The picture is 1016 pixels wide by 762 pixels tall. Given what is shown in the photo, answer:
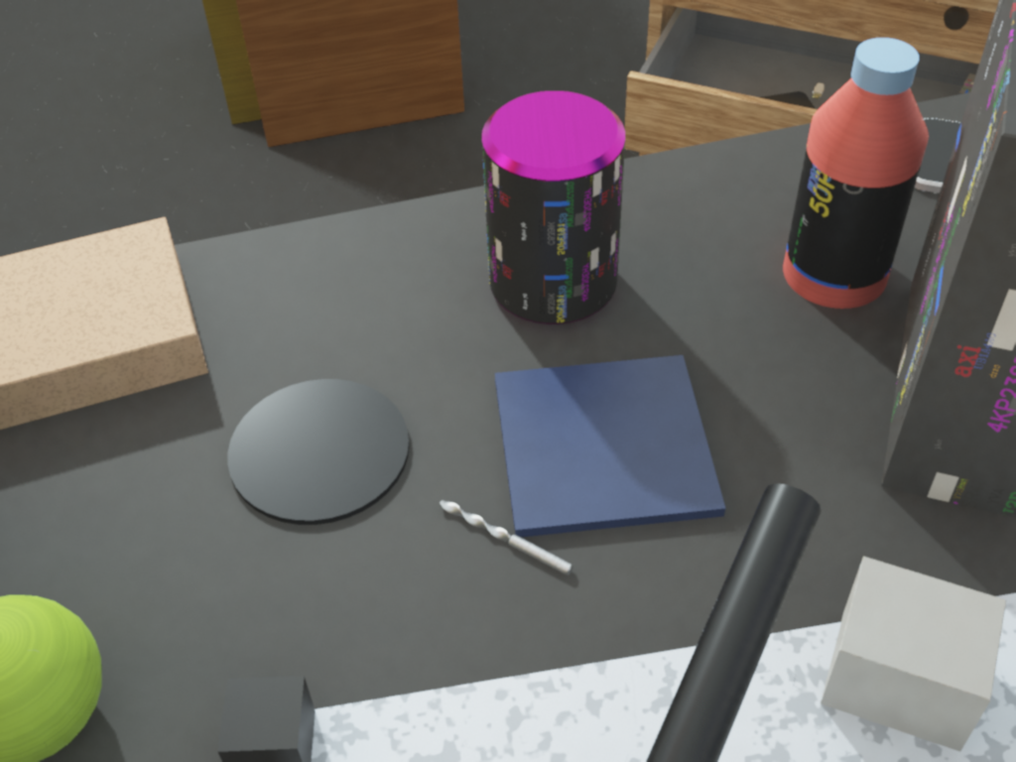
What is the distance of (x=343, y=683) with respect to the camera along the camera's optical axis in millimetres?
529

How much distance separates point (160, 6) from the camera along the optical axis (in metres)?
2.29

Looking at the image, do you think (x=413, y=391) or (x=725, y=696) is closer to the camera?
(x=725, y=696)

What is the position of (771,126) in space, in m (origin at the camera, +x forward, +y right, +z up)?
(1.407, 0.311, 0.300)

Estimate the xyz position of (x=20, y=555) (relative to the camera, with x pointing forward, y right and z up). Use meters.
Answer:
(0.579, -0.237, -0.084)

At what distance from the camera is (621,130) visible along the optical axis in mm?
615

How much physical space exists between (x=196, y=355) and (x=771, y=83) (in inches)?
45.40

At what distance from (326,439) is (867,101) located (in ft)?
1.05

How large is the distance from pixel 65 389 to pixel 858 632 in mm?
413

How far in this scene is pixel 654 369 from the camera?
25.18 inches

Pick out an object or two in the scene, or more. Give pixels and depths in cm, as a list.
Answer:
- block [915, 654]: 47.9 cm
- bottle [857, 181]: 61.0 cm

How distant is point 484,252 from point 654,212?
0.359ft

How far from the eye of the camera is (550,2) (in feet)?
7.43

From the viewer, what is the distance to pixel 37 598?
0.50m

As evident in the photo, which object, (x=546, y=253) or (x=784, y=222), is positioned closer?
(x=546, y=253)

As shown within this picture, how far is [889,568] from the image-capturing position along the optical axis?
1.661ft

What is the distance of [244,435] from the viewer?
621 mm

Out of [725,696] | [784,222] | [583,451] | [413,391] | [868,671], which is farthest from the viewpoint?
[784,222]
